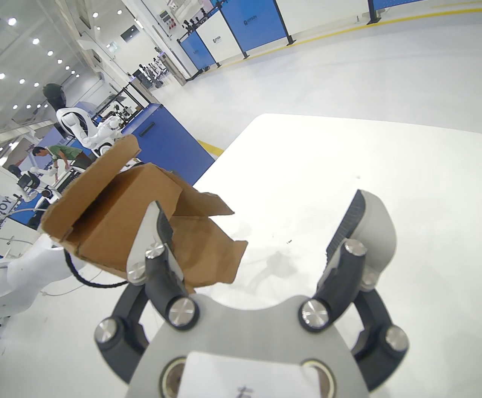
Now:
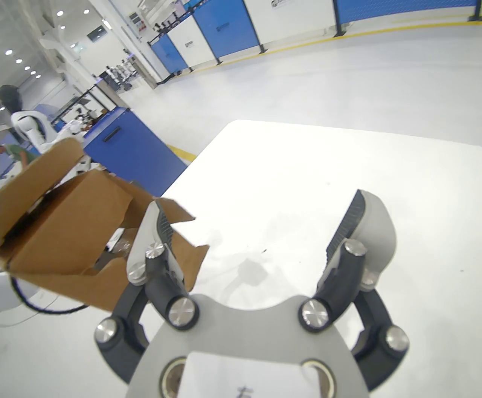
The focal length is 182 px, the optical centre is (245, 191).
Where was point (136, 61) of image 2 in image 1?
[166, 59]
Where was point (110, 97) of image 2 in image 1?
[144, 94]
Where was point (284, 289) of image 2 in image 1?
[312, 282]
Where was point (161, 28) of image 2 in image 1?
[190, 24]
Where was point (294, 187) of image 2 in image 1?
[325, 183]
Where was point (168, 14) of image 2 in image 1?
[196, 10]
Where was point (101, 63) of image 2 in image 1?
[135, 62]
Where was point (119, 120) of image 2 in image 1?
[153, 116]
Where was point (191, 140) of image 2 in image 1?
[218, 135]
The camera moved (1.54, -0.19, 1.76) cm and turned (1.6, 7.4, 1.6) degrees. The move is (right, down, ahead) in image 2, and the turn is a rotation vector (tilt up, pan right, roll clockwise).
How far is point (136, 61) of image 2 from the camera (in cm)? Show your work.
Match in image 1: (166, 59)
Lens distortion: too large to triangulate
Estimated depth: about 474.3 cm
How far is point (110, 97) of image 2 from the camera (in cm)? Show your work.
Match in image 1: (144, 94)
Lens distortion: too large to triangulate
Estimated depth: about 374.7 cm
